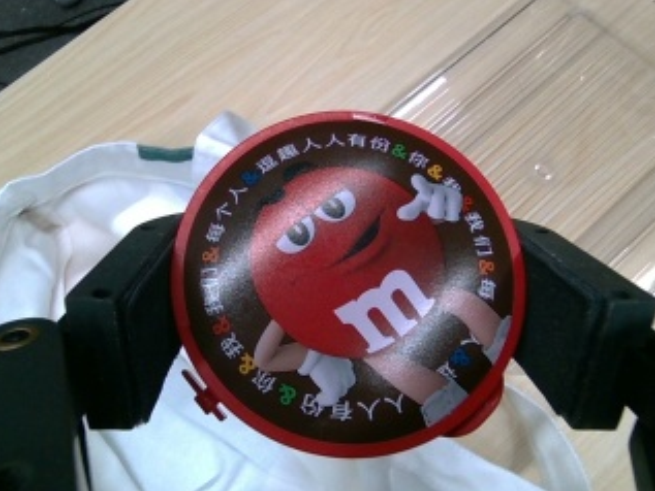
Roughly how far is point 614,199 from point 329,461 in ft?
0.842

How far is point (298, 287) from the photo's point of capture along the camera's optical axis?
0.236ft

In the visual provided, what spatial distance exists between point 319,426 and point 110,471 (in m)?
0.267

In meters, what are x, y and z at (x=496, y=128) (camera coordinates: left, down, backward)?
(-0.123, -0.085, -0.330)

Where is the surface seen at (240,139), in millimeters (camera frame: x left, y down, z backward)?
(51, -62, -261)

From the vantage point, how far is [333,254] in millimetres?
73

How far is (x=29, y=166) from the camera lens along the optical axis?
33.8cm

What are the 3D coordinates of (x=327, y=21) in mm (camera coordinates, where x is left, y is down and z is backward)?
(0, -181, -361)

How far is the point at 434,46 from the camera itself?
35.1cm

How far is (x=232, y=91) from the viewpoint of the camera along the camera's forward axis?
34.7 cm

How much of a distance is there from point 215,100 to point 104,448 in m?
0.257

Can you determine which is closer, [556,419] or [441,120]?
[556,419]

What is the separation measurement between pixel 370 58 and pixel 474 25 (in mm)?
86

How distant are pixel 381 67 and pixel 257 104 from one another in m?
0.100

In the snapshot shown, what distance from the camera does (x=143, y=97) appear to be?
349 mm

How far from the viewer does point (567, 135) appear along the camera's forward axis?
1.075 feet

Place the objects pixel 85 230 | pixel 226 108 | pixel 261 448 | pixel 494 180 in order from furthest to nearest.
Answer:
pixel 226 108 → pixel 494 180 → pixel 85 230 → pixel 261 448

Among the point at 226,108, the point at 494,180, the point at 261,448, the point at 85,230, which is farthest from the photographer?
the point at 226,108

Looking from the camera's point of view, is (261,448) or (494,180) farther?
(494,180)

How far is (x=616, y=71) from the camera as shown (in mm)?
340

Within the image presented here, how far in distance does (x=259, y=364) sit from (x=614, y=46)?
0.396 meters

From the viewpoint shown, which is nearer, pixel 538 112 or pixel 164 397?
pixel 164 397

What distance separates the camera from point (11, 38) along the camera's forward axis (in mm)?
1213
